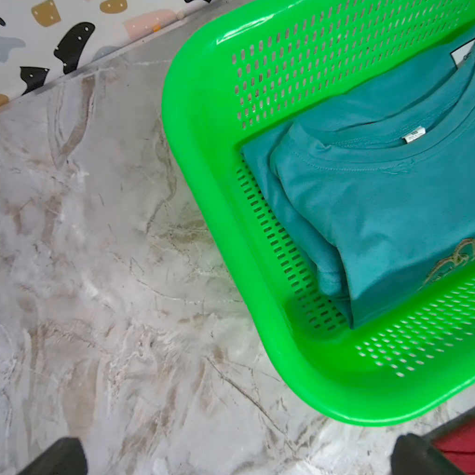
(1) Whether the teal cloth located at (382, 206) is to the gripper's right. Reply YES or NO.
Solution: YES.
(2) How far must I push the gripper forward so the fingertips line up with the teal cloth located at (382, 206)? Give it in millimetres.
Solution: 190
